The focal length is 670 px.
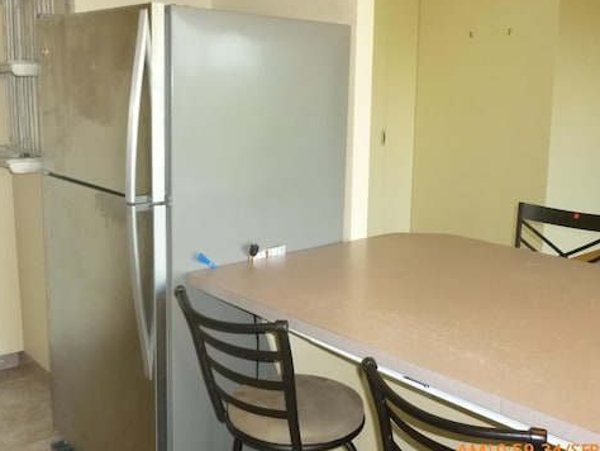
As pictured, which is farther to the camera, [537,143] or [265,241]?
[537,143]

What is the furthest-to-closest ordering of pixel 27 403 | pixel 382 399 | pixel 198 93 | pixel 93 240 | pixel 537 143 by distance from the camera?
pixel 537 143
pixel 27 403
pixel 93 240
pixel 198 93
pixel 382 399

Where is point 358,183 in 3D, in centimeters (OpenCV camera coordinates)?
(20, -15, 229)

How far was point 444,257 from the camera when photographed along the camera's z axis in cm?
210

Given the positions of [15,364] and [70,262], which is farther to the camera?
[15,364]

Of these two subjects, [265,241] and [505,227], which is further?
[505,227]

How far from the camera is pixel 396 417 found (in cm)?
120

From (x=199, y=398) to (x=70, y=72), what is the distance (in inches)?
43.8

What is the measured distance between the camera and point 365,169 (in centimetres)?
231

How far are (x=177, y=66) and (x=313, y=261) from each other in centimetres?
70

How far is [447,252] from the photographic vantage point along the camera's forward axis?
2163mm

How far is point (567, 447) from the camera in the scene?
3.57 ft

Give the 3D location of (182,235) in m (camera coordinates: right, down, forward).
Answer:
(-0.33, 0.03, 1.88)

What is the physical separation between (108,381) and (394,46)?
146 inches

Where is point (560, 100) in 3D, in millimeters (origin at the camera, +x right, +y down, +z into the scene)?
(1854, -889, 4751)

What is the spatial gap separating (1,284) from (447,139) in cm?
340

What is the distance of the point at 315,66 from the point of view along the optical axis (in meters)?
2.10

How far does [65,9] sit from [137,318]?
1312mm

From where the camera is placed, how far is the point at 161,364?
1956 mm

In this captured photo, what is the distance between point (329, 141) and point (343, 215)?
28 centimetres

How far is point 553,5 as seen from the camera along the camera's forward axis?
4.54 metres

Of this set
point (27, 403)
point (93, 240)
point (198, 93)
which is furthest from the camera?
point (27, 403)

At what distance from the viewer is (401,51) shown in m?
5.17
